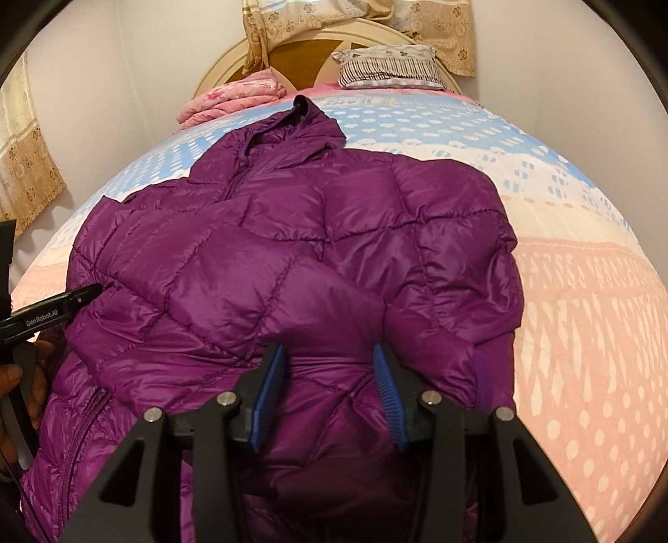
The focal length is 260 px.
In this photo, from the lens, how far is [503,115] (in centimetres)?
107.4

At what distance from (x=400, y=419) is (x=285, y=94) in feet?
5.269

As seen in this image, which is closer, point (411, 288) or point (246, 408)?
point (246, 408)

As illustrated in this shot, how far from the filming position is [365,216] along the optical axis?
0.151 meters

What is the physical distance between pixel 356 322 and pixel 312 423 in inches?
1.87

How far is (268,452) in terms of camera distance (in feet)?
0.238

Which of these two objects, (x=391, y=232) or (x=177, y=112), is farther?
(x=177, y=112)

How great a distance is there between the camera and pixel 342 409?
94 millimetres

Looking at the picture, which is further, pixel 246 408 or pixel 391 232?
pixel 391 232

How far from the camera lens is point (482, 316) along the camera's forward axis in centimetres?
10.6

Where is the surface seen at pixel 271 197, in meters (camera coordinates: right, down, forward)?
(-0.043, -0.069, 0.191)

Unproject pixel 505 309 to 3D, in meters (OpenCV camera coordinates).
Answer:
(0.089, 0.012, 0.104)

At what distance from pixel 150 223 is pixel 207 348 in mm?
130

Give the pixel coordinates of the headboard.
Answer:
(317, 45)

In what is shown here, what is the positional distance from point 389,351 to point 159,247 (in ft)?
0.499

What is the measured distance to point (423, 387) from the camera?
78mm

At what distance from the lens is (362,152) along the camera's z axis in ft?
0.844

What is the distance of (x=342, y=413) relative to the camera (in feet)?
0.303
